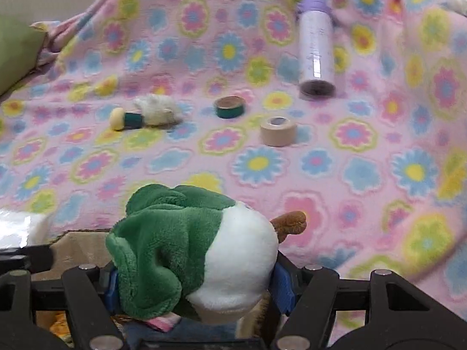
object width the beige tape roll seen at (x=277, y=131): 47 mm
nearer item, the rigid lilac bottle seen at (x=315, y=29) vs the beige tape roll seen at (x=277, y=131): The beige tape roll
